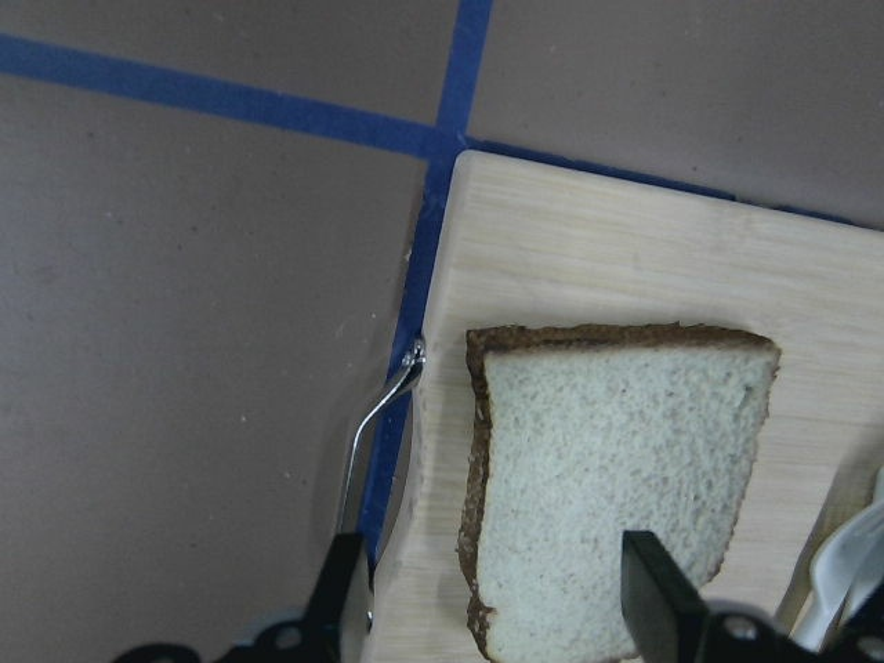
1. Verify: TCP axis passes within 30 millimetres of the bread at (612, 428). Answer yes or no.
No.
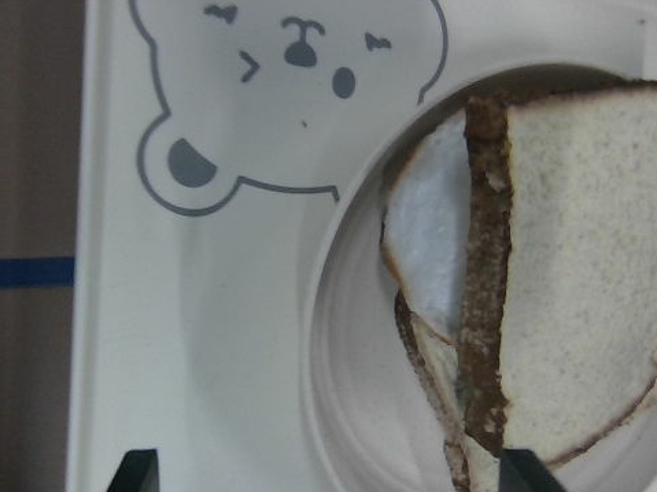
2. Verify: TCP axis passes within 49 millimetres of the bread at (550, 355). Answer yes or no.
No.
